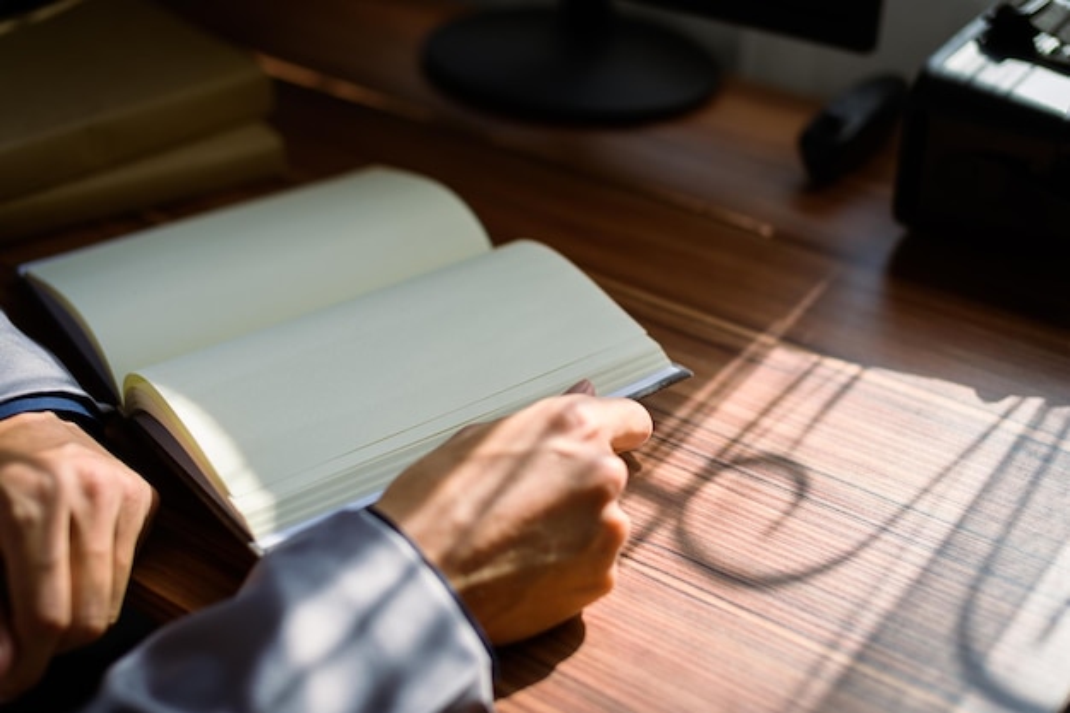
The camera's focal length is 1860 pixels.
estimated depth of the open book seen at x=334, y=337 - 76 cm
